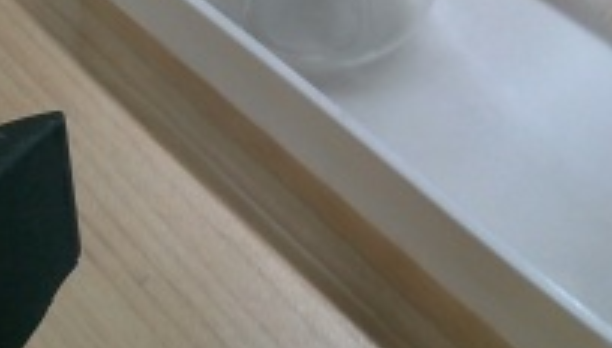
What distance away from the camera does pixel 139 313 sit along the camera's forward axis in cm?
17.4

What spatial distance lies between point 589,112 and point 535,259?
0.058 metres

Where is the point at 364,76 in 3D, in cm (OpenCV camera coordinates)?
(1.9, -3.2, 21.3)

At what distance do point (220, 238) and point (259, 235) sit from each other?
1.1cm

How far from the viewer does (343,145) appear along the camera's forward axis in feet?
0.505

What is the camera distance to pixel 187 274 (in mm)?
180

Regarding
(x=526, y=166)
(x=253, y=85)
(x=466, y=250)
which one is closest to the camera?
(x=466, y=250)

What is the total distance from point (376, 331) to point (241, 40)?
0.083 m

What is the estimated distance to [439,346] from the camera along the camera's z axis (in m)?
0.176

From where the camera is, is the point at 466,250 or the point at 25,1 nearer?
the point at 466,250

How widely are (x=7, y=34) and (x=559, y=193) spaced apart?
184 millimetres

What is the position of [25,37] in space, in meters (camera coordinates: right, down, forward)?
(-0.093, -0.045, 0.213)

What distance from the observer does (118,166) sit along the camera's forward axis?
193 millimetres

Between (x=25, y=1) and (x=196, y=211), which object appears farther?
(x=25, y=1)

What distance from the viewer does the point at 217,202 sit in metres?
0.190

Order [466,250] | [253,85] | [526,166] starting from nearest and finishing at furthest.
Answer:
1. [466,250]
2. [253,85]
3. [526,166]

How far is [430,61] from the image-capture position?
218mm

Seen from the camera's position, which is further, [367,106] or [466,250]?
[367,106]

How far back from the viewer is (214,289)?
0.585 feet

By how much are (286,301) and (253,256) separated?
1.5 cm

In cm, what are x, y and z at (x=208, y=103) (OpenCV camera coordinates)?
(-3.1, -2.3, 20.6)

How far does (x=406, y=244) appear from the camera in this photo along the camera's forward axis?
0.565 ft

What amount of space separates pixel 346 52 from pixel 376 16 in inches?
0.66
